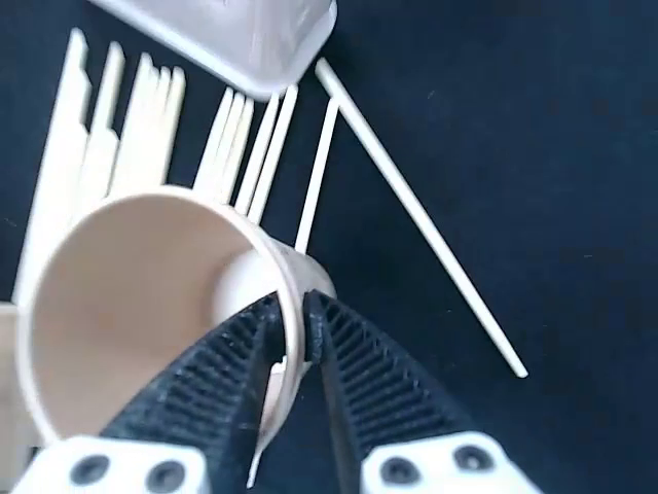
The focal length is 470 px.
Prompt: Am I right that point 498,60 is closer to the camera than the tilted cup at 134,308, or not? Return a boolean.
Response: False

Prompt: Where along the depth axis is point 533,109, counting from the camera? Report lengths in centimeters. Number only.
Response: 26.3

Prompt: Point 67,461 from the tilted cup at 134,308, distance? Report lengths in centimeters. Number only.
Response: 10.8

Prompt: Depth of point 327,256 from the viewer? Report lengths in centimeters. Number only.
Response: 23.8

